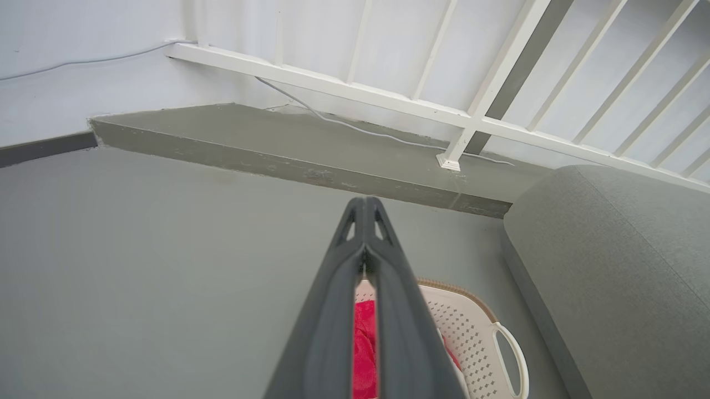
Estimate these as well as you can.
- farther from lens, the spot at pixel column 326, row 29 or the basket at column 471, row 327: spot at pixel column 326, row 29
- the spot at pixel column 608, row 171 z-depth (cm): 53.6
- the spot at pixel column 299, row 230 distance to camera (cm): 64.4
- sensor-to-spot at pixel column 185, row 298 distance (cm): 47.2
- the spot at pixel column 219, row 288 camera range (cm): 50.1
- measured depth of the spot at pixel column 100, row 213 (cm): 54.7
